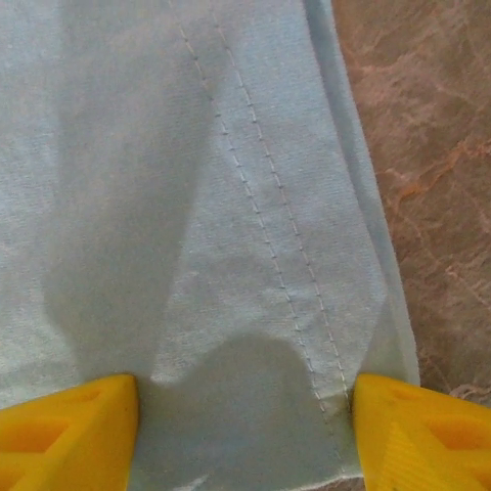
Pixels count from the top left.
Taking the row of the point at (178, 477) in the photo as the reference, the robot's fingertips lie above it.
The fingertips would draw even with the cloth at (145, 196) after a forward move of 0.4 in.
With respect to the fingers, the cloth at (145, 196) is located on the left.
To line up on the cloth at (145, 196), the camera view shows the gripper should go up.
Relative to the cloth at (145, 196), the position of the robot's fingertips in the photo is lower.
